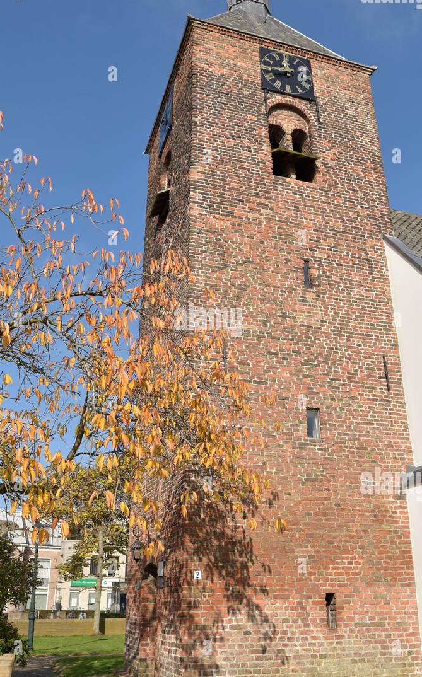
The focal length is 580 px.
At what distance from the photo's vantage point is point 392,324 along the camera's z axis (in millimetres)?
13342

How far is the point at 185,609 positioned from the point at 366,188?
10.9m

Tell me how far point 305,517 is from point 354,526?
1.07m

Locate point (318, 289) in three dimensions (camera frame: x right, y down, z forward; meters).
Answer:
(2.42, -1.11, 12.97)

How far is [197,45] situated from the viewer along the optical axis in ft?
48.4

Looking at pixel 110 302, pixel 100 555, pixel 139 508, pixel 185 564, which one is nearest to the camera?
pixel 110 302

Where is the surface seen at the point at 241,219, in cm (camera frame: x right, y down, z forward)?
(68, -267, 1294)

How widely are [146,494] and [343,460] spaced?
489 centimetres

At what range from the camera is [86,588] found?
54.8 m

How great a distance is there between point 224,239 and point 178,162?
3504mm

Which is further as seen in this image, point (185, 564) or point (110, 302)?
point (185, 564)

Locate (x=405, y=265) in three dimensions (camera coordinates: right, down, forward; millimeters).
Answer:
(4446, -1673, 13190)

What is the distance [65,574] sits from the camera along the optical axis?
33966 millimetres

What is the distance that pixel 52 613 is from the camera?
121 feet

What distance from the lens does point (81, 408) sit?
6.46m

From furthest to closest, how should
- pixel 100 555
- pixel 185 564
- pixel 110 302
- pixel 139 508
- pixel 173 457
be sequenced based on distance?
pixel 100 555
pixel 139 508
pixel 185 564
pixel 173 457
pixel 110 302

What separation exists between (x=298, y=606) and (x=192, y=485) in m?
2.83

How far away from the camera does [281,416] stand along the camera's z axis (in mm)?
11361

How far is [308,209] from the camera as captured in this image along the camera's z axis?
1380 cm

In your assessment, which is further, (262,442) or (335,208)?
(335,208)

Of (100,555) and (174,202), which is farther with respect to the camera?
(100,555)

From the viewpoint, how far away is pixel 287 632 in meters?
9.85

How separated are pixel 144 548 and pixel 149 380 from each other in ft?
5.97
